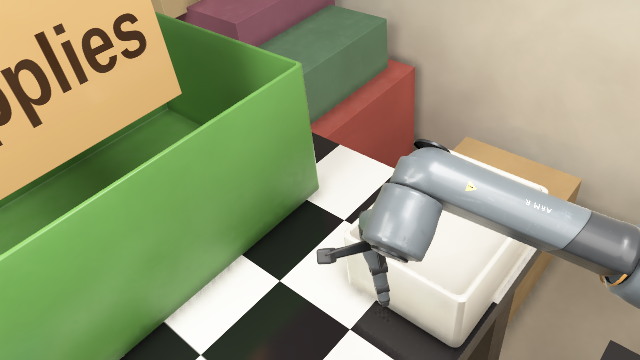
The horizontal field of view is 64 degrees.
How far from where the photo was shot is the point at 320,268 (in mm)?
1190

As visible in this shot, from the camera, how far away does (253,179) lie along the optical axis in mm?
1166

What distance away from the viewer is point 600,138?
183.8 cm

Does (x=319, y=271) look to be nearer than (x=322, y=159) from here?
Yes

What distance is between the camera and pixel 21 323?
859 millimetres

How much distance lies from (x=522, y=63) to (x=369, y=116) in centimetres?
59.8

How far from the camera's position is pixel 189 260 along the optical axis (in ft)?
3.64

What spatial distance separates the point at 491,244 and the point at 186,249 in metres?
0.68

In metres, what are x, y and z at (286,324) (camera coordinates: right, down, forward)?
(-0.071, 0.306, 1.089)

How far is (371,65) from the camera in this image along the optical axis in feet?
6.96

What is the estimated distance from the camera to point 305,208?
52.86 inches

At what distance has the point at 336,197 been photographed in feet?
4.46

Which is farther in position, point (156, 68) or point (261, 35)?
point (261, 35)

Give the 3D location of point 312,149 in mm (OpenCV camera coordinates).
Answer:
(-19, -77, 1295)

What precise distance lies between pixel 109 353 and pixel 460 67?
1639 millimetres

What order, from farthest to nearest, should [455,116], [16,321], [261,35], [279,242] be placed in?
[455,116] > [261,35] > [279,242] > [16,321]

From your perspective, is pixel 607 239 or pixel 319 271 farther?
pixel 319 271

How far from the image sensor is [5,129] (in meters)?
0.86

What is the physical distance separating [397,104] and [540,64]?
0.59 m

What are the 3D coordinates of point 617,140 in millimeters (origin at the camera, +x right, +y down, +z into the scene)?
(1040, -138, 1800)

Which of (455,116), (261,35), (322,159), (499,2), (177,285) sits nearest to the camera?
(177,285)

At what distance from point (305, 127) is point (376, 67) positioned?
1.02m

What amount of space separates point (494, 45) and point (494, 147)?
1.252 ft
